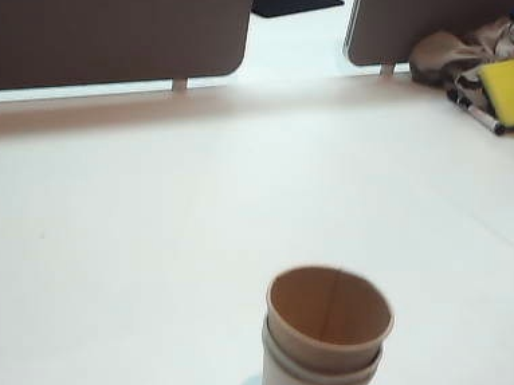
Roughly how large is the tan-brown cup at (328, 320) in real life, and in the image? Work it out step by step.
Real size: about 7.4 cm
Opposite edges: (267, 320), (392, 320)
Apparent size = 392 - 267 = 125 px
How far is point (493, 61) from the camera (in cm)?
99.0
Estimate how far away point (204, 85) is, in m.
0.974
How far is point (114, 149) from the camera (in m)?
0.759
